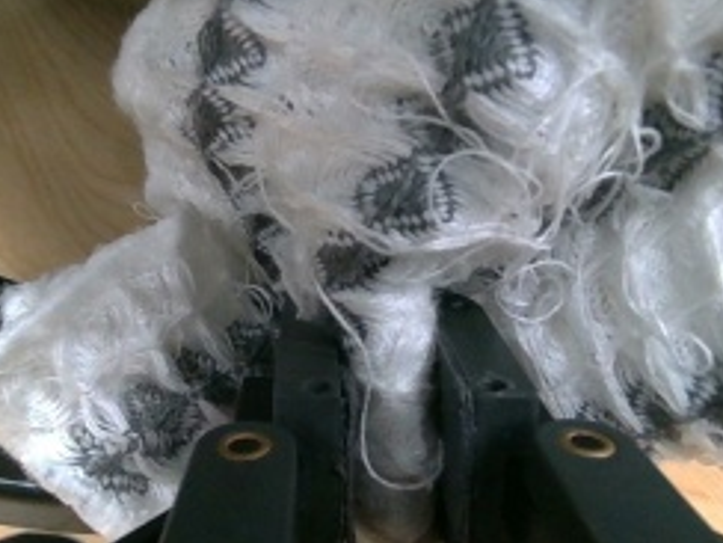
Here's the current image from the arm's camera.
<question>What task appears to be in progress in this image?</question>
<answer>The gripper appears to be grasping or handling a piece of fabric.</answer>
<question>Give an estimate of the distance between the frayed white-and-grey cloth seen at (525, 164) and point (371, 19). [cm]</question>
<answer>2.8 cm</answer>
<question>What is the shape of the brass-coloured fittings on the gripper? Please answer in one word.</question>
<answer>Round</answer>
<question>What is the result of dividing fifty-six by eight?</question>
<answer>It is seven.</answer>
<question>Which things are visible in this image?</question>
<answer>A white and dark grey fabric with loose threads, a black gripper and a wooden surface are visible.</answer>
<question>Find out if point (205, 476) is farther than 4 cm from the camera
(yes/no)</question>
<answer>yes</answer>
